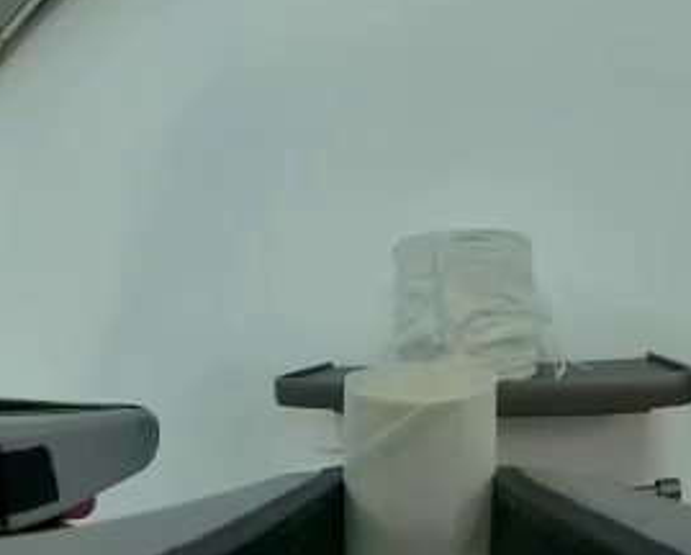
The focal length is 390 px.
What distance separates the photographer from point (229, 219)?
1.634ft

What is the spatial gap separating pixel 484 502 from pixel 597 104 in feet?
1.257

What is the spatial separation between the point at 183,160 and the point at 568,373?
1.923 ft

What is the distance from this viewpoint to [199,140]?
572 millimetres

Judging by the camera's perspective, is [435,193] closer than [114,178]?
Yes

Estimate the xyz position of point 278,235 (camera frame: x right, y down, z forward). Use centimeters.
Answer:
(-7.8, -4.9, 45.2)

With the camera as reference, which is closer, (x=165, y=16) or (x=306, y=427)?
(x=306, y=427)

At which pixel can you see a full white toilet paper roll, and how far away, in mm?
(468, 299), 243 mm

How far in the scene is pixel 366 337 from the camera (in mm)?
378

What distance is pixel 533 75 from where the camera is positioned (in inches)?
13.69

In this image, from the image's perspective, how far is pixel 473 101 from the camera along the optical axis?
0.373 metres

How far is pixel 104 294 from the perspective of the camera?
0.624 metres

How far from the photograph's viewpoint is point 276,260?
44.6 centimetres

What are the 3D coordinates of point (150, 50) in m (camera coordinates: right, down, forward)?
(-0.448, -0.497, 0.769)

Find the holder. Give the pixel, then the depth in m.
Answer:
[617, 378], 0.198 m

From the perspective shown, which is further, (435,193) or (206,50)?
(206,50)

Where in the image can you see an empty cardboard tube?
(427,543)

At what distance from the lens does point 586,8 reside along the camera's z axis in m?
0.328

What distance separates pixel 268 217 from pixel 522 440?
0.365m

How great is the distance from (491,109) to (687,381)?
310mm
